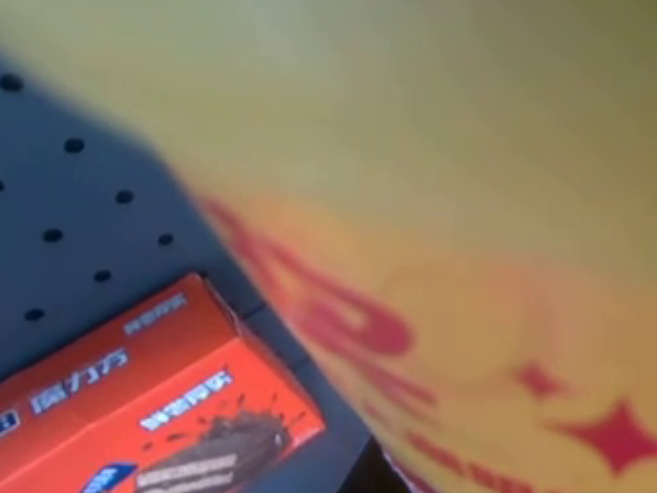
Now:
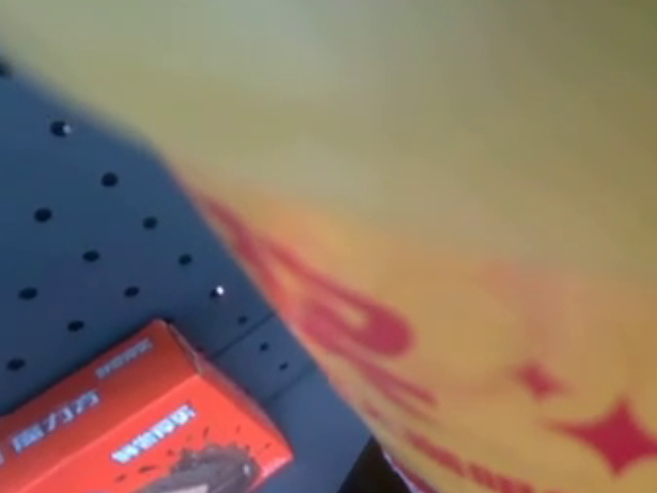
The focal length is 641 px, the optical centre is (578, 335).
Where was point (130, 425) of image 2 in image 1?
[162, 390]
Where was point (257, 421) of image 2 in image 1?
[292, 389]
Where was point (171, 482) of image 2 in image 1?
[199, 451]
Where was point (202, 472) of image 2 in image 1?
[232, 441]
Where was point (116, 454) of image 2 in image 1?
[145, 421]
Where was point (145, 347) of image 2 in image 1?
[179, 303]
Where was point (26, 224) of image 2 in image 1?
[55, 155]
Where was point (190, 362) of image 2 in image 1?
[229, 324]
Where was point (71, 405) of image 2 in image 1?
[97, 365]
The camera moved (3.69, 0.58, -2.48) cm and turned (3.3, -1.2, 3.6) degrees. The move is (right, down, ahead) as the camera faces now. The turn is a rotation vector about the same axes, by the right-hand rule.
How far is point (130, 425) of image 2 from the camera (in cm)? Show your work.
In image 1: (162, 390)
Lens distortion: too large to triangulate
Estimated depth ≈ 24.9 cm
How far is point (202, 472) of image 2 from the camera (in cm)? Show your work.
In image 1: (232, 441)
Lens distortion: small
With the camera's turn undone = (232, 441) rotated by (-3.3, 1.2, -3.6) degrees = (254, 499)
Parallax in x = 254 − 202 = 52 px
Pixels from centre = 254 − 578 = -324 px
Depth = (focal length × move right − pixels from centre × move ahead) / parallax = (641 × 3.69 − (-324) × (-2.48)) / 52 = (2365.29 − 803.52) / 52 = 1561.77 / 52 = 30.0 cm
